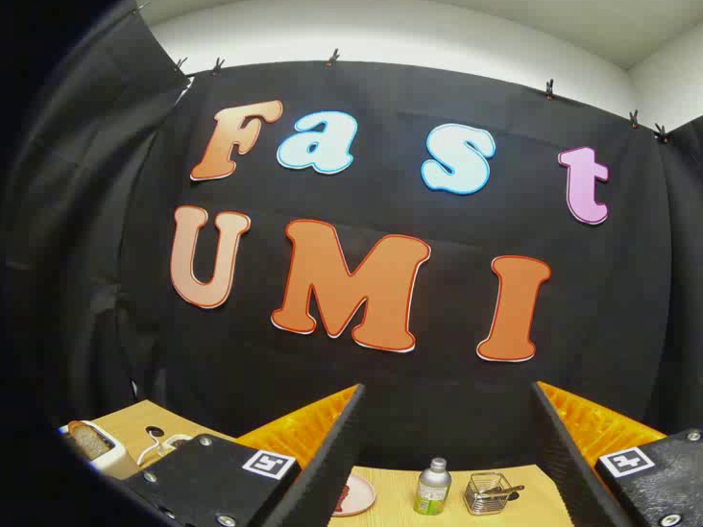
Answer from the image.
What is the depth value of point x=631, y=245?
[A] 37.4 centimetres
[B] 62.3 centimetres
[B] 62.3 centimetres
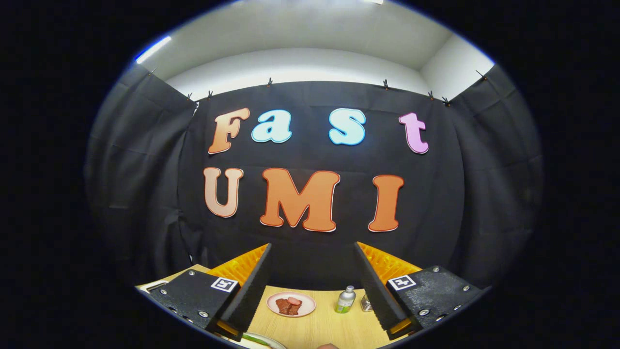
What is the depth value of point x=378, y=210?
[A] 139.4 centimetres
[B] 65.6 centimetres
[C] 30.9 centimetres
[B] 65.6 centimetres
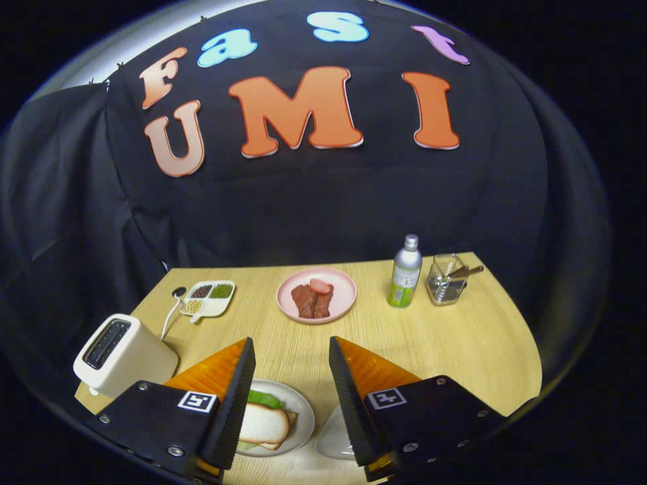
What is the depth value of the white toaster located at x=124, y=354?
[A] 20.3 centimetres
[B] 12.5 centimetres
[A] 20.3 centimetres
